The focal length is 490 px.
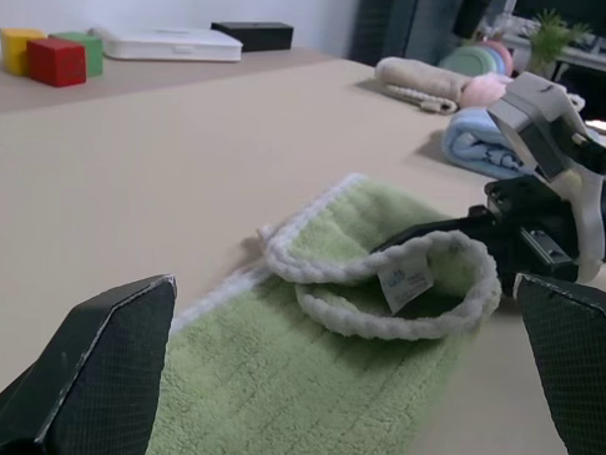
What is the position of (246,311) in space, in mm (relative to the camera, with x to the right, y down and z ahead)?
(-26, 38, 222)

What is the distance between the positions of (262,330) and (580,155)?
0.570 ft

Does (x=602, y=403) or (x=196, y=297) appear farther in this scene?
(x=196, y=297)

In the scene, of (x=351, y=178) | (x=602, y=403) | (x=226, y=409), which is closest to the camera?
(x=602, y=403)

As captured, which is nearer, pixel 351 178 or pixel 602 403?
pixel 602 403

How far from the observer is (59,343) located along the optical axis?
0.221ft

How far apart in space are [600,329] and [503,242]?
0.650ft

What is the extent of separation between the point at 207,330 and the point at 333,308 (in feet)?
0.19

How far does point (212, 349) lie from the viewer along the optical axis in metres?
0.20

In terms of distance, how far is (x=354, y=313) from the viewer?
0.22 meters

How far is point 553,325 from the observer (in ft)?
0.29

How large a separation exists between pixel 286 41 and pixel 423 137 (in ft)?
1.44

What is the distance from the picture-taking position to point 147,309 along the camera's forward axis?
0.09m

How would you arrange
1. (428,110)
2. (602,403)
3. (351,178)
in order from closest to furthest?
1. (602,403)
2. (351,178)
3. (428,110)

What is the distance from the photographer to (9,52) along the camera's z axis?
516 mm

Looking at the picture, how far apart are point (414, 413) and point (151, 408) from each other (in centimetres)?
12.9

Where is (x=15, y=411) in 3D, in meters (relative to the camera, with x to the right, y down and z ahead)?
(-0.035, 0.022, 0.057)

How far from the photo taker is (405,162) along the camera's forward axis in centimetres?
46.6

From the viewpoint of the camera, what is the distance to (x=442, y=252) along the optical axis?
0.23m

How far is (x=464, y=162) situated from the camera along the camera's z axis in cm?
48.6

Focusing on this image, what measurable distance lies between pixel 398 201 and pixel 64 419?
10.64 inches

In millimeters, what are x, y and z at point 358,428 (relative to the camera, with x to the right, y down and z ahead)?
(20, 74, 176)

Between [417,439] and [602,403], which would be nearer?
[602,403]
